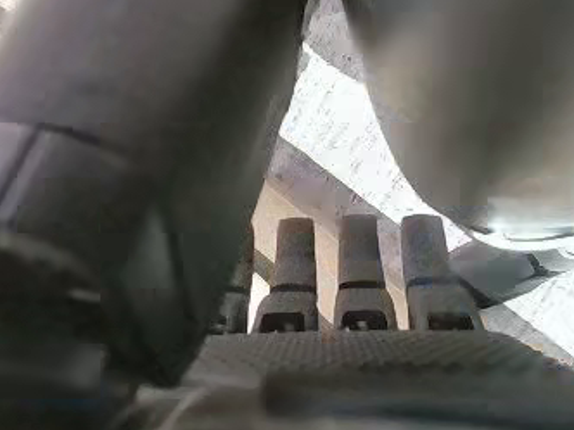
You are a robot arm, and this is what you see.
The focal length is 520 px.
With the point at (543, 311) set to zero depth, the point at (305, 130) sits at 11.8in.
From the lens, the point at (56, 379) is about 2.0in away.
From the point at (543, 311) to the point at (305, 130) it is 18.2in.
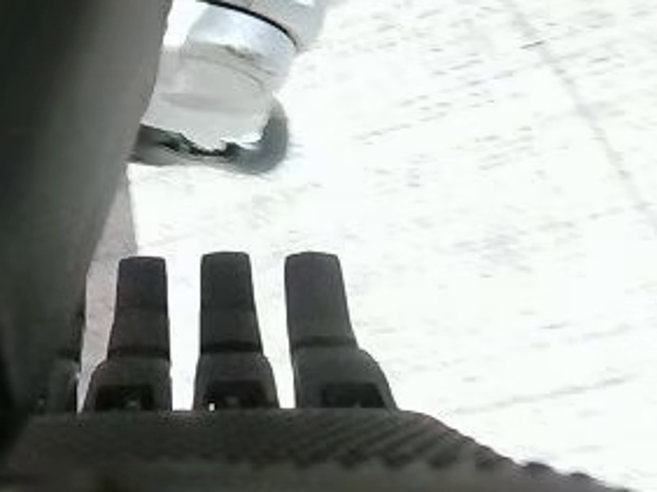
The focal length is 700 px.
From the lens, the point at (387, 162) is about 24.6in away.
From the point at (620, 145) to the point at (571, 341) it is 6.2in.
